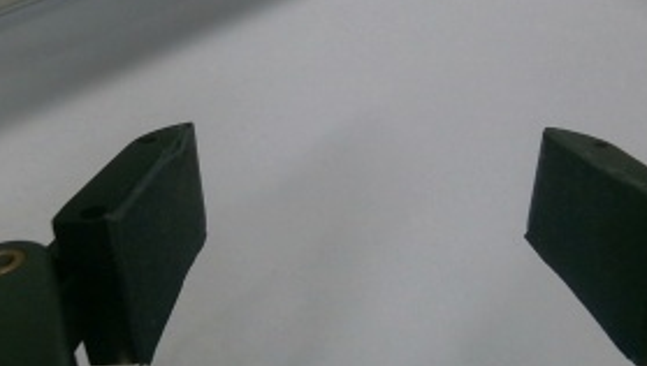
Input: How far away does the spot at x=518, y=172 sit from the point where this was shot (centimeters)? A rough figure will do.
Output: approx. 20 centimeters
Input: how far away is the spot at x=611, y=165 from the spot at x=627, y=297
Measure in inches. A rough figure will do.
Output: approx. 1 inch
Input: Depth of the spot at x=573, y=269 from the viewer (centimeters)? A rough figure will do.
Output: approx. 9 centimeters
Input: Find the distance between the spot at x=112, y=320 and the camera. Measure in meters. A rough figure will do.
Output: approx. 0.08 meters
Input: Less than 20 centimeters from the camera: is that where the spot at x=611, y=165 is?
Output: yes
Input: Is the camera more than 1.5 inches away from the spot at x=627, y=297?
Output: yes
